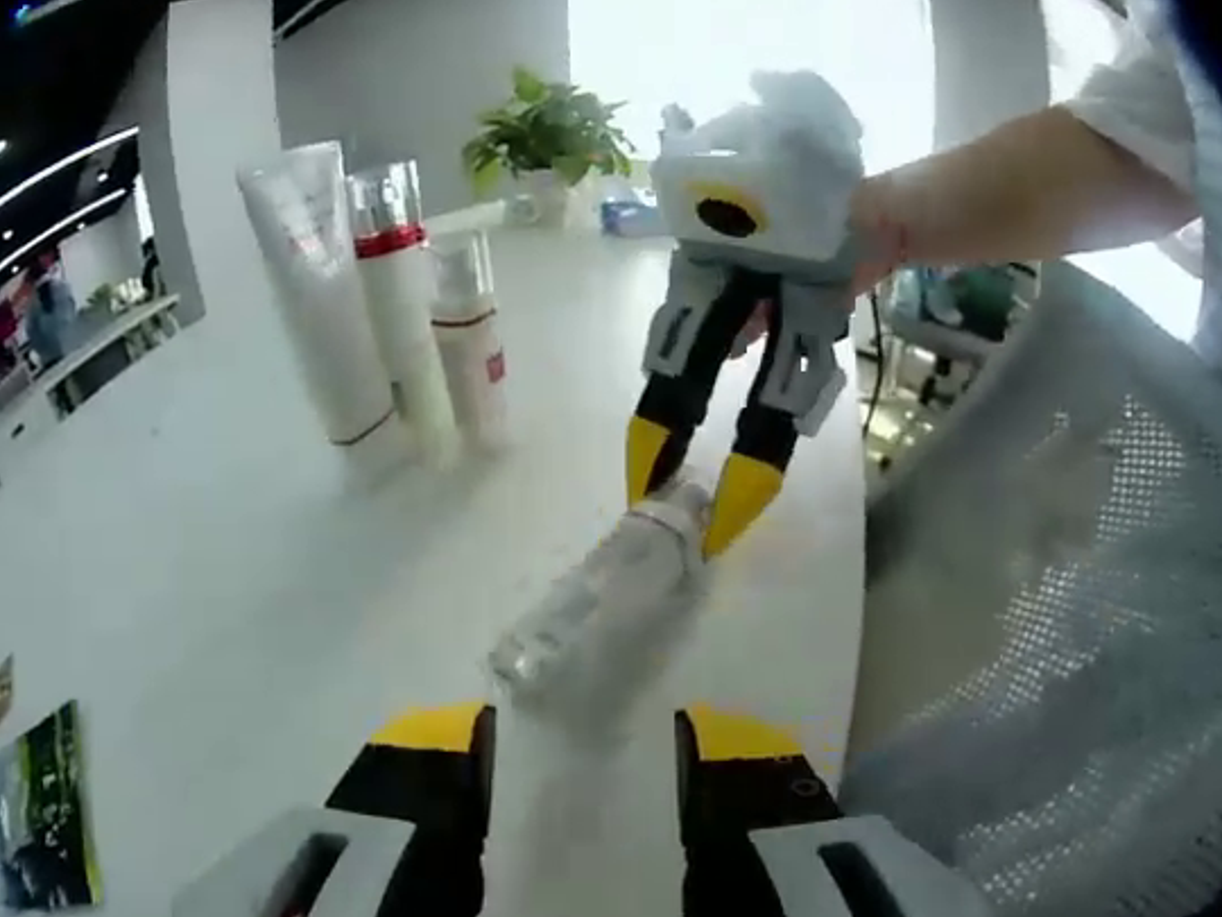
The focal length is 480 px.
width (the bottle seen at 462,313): 3cm
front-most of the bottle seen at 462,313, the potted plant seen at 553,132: the bottle
